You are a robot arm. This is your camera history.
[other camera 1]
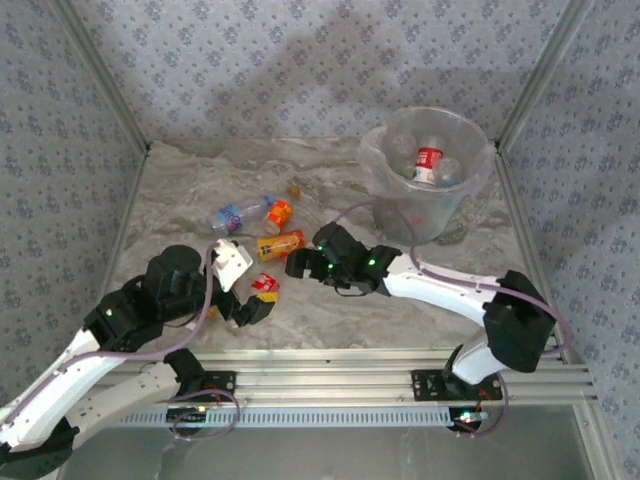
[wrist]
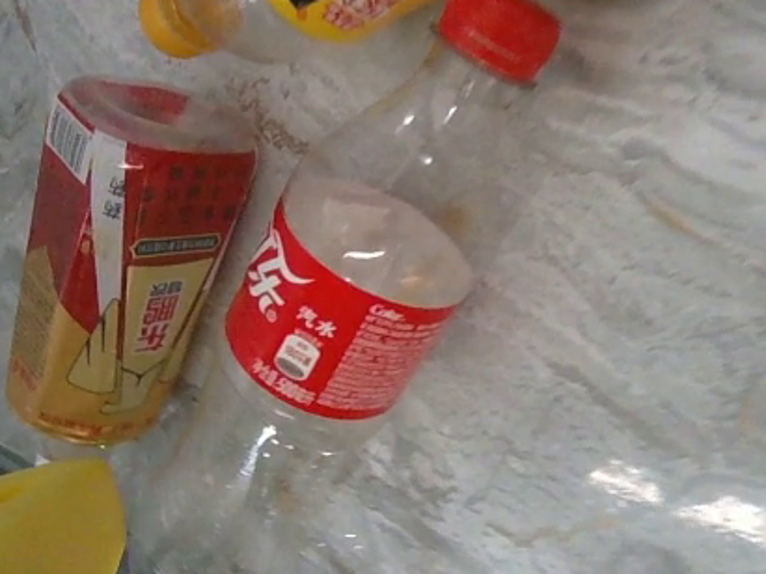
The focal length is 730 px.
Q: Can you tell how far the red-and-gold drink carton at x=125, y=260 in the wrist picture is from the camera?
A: ~25.9 centimeters
